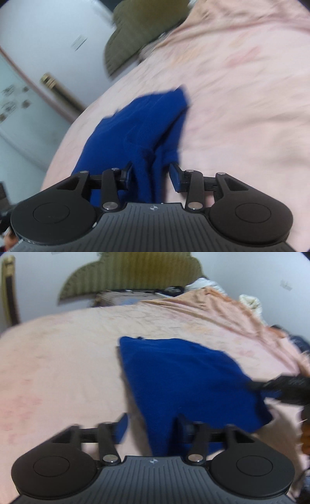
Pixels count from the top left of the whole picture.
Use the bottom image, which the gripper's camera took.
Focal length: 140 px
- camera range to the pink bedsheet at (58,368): 0.247m
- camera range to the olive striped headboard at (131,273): 1.153m
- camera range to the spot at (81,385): 0.224m
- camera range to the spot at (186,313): 0.578m
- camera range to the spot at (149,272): 1.229m
